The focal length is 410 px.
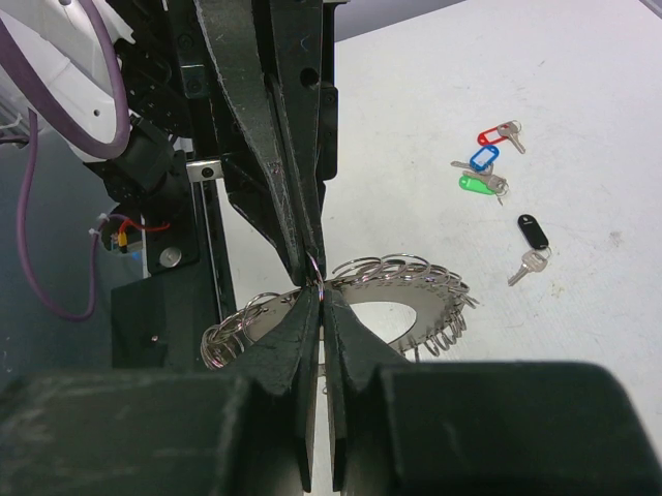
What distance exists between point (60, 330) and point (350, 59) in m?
0.581

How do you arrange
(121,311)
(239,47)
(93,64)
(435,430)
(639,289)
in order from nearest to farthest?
1. (435,430)
2. (239,47)
3. (93,64)
4. (639,289)
5. (121,311)

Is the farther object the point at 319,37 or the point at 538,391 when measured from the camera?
the point at 319,37

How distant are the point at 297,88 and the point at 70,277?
0.524 m

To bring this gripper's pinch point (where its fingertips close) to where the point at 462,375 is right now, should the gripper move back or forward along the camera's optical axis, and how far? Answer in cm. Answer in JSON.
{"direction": "back", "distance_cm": 11.6}

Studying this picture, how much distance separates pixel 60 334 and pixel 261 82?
501 millimetres

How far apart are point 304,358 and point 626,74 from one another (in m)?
0.684

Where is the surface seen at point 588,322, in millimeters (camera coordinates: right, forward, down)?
(267, 415, 79)

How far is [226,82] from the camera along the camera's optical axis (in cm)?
15.3

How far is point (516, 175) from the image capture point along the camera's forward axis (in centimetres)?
51.2

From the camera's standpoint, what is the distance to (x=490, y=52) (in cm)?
62.4

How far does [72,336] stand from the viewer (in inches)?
19.84

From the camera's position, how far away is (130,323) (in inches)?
19.55

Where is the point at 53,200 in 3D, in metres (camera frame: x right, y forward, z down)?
(-0.424, 0.620, -0.070)

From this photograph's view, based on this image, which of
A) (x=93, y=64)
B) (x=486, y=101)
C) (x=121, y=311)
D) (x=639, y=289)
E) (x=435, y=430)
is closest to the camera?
(x=435, y=430)

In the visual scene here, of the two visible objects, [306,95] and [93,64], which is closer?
[306,95]

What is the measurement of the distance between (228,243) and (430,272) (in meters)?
0.401

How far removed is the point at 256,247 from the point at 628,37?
2.030 feet

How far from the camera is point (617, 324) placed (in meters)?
0.409

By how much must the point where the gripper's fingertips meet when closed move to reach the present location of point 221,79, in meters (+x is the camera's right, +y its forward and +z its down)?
(-0.038, 0.004, -0.082)

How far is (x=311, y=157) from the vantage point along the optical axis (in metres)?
0.160

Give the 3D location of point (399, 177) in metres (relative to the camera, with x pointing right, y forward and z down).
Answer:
(0.094, 0.540, -0.092)

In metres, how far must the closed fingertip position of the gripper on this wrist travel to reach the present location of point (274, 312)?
0.035

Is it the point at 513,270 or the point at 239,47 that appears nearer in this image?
the point at 239,47

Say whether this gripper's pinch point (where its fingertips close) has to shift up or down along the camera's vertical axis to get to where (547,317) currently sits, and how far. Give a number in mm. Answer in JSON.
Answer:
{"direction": "down", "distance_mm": 56}

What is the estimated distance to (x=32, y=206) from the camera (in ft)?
2.043

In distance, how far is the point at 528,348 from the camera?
16.26 inches
